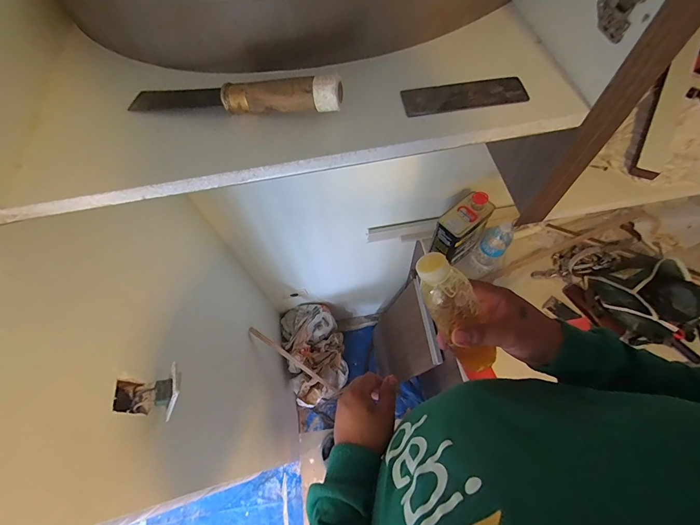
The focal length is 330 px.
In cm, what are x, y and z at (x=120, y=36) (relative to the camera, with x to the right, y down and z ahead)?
(-28.1, -27.7, 40.6)

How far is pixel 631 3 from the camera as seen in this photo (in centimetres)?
28.0

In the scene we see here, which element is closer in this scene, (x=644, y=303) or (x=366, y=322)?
(x=644, y=303)

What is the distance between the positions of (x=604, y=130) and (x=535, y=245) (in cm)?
92.2

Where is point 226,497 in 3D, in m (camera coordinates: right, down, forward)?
(-0.614, 1.170, 1.649)

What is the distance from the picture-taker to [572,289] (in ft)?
3.51

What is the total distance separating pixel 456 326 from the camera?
36.1 centimetres

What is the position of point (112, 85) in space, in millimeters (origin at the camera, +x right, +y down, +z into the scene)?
(-296, -221, 414)

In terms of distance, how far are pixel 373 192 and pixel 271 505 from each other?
1.60 metres

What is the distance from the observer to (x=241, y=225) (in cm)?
106.7

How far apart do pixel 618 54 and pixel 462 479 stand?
0.39 metres

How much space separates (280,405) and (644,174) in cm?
148.3

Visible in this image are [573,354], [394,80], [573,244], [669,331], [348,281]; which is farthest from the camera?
[348,281]

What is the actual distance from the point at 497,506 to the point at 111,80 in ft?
1.91

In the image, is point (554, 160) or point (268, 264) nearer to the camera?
point (554, 160)

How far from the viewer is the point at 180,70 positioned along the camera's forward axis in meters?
0.41

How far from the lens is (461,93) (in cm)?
36.3

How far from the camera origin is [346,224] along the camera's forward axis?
3.840 ft

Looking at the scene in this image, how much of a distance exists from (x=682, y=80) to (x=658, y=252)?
80.3 centimetres

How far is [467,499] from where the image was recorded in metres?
0.22

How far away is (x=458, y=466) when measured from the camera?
0.812 ft

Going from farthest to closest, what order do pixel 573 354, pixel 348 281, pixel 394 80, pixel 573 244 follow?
pixel 348 281
pixel 573 244
pixel 394 80
pixel 573 354

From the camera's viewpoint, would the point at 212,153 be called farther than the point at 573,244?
No
